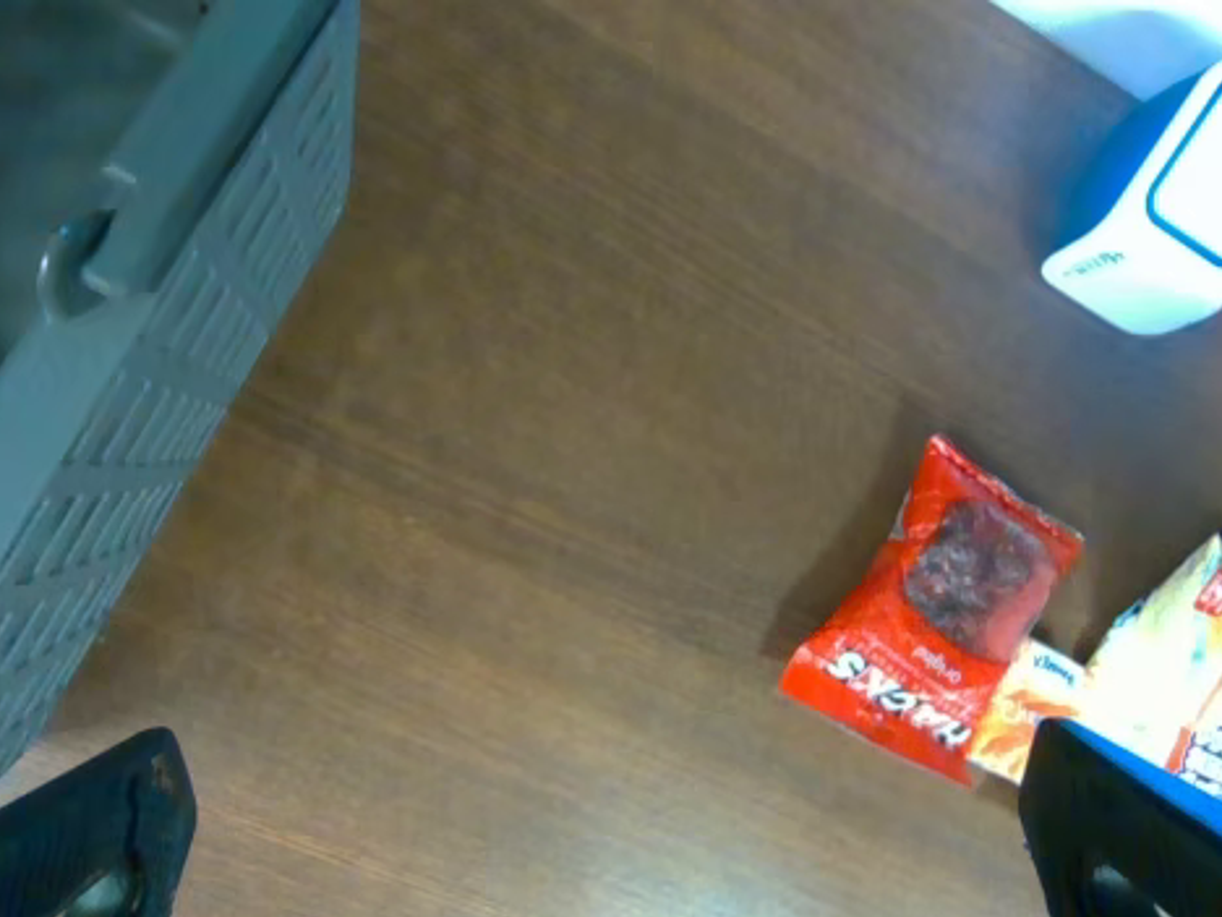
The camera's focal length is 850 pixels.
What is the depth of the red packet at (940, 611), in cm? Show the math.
Physical span: about 15.7 cm
Edge pixels: (869, 740), (1007, 490)
Span in the image = sqrt((1007 - 869)^2 + (740 - 490)^2) = 286 px
Distance = focal length * physical span / span in the image = 850 * 15.7 / 286 = 46.7 cm
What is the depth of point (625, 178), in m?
0.461
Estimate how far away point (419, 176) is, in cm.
43.9
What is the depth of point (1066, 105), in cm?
51.9
